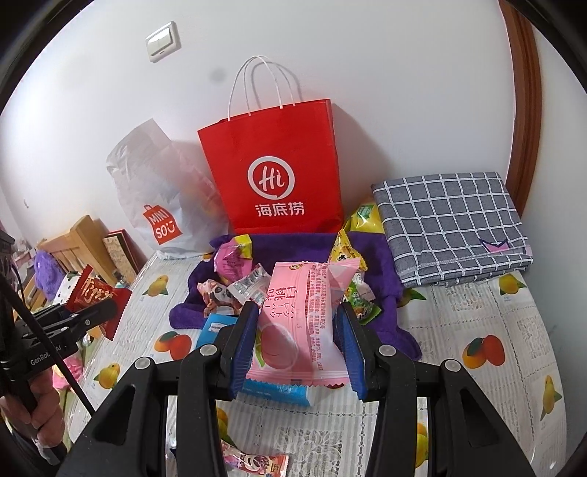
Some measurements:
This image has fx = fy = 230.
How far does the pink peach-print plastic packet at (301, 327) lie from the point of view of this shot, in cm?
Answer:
9.7 cm
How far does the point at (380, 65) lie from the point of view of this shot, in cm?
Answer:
29.6 cm
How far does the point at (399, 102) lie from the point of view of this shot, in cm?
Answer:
34.0 cm
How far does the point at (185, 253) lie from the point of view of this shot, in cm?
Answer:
49.5 cm
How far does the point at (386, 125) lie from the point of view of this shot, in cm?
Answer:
37.8 cm
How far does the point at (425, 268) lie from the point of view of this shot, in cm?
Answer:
32.0 cm
